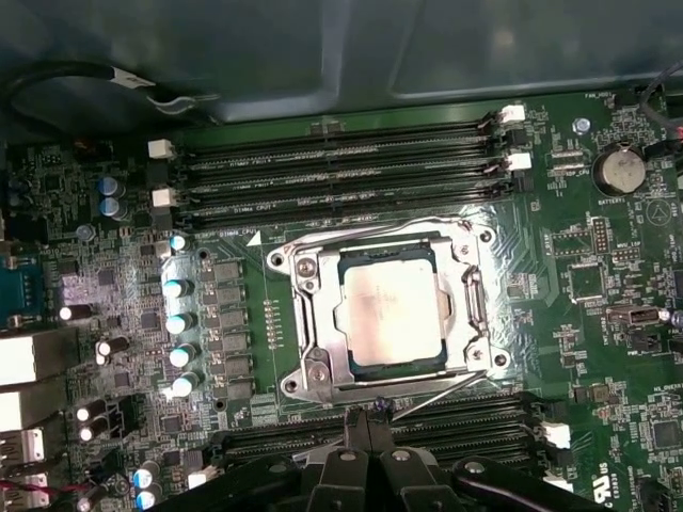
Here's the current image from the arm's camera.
- So how far away from us is the cpu at (x=390, y=312) in this picture?
- About 184 mm
- Let me know the depth of the surface at (x=297, y=420).
- About 188 mm
- Give the depth of the surface at (x=663, y=80) relative to the camera.
- About 181 mm
- How far does the camera sit from the surface at (x=340, y=225)?
- About 191 mm
- i need the depth for the surface at (x=438, y=387)
- About 189 mm
- how about the surface at (x=656, y=486), is it farther than 80 mm from the camera
- Yes
- distance from camera to the surface at (x=387, y=458)?
- About 109 mm
